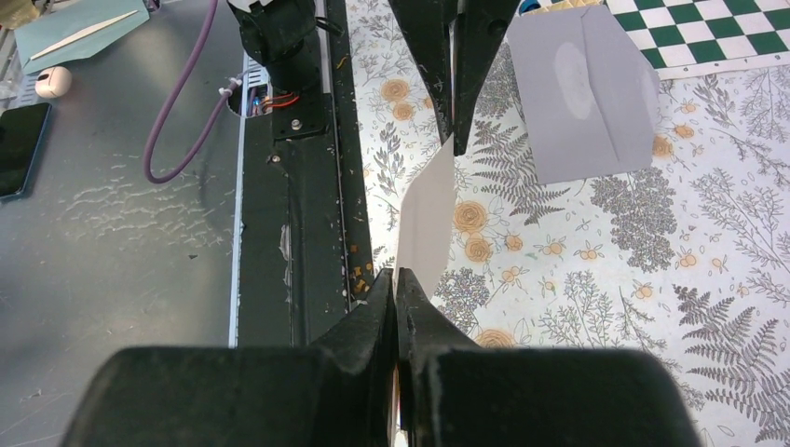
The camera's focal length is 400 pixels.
**How far away is the paper at pixel x=585, y=74 from the hand's fingertips?**
44.7 cm.

**Operator question: is the floral cloth at pixel x=634, y=260 to the gripper's left in this view? (Y/N)**
N.

**how much further forward from the fingertips to the floral cloth at pixel x=634, y=260**
15.8 cm.

